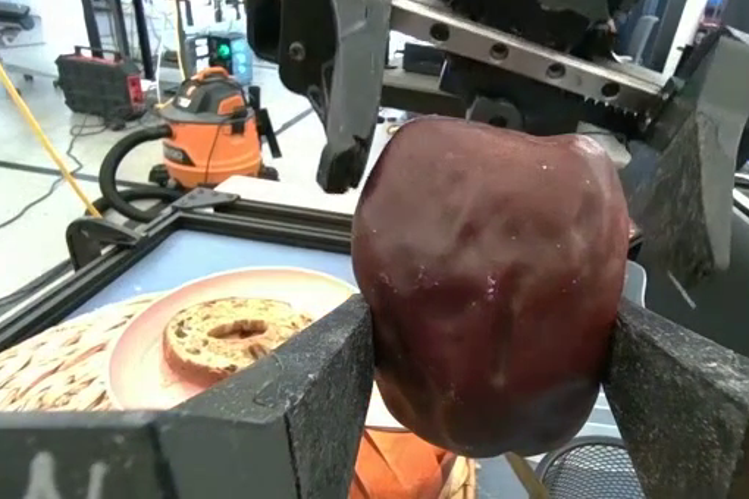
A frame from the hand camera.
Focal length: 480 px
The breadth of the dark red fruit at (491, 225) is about 52 millimetres.
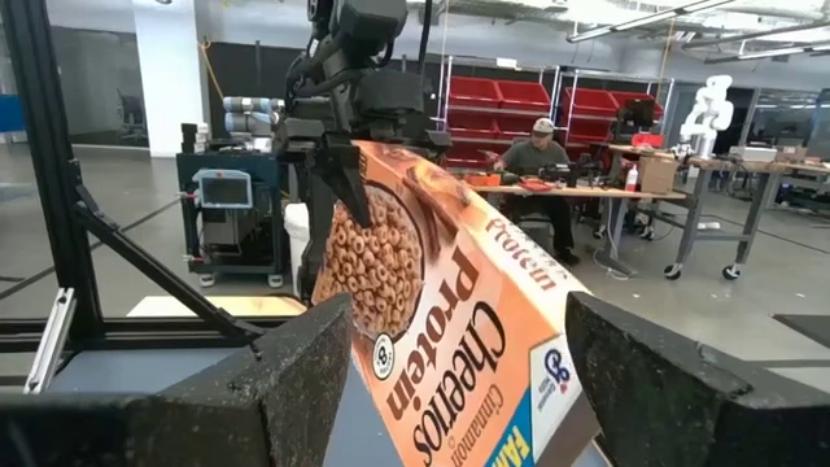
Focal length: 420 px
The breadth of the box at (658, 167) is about 258 millimetres.
